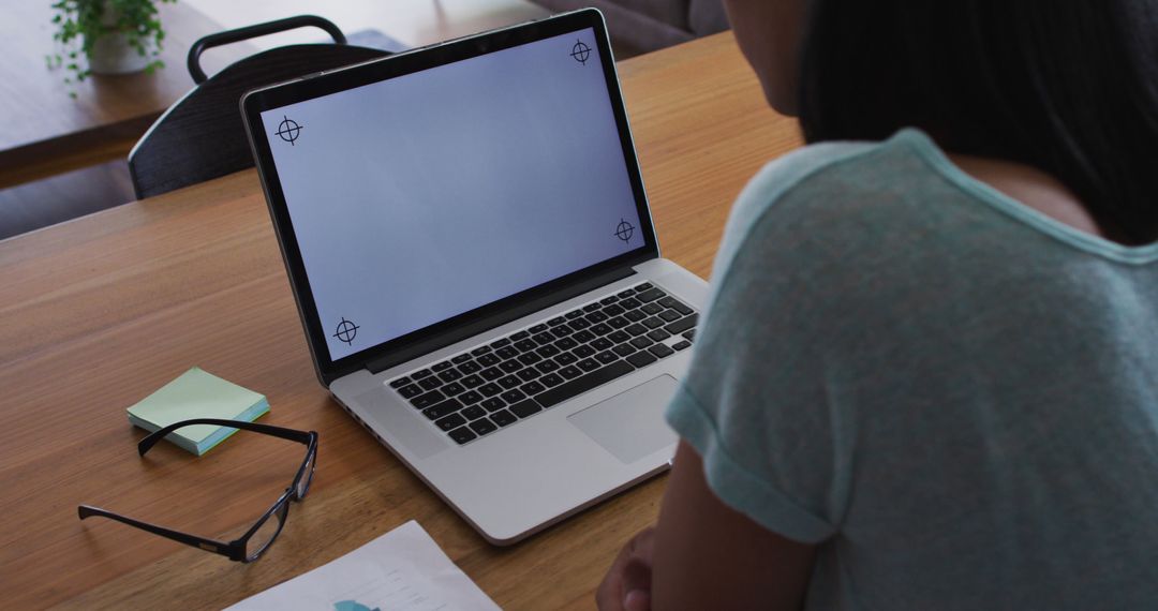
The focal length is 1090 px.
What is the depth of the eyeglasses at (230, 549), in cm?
85.0
